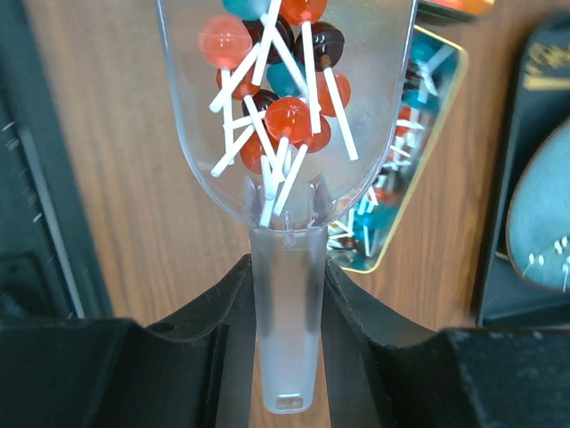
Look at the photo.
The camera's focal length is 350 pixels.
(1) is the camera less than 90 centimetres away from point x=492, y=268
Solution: yes
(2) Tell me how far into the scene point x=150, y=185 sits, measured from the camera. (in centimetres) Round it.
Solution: 29 centimetres
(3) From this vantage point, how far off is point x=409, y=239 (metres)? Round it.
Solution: 0.36 metres
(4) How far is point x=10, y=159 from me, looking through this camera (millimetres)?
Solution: 263 millimetres
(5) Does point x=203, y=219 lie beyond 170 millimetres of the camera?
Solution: yes
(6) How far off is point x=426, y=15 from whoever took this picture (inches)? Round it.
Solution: 10 inches
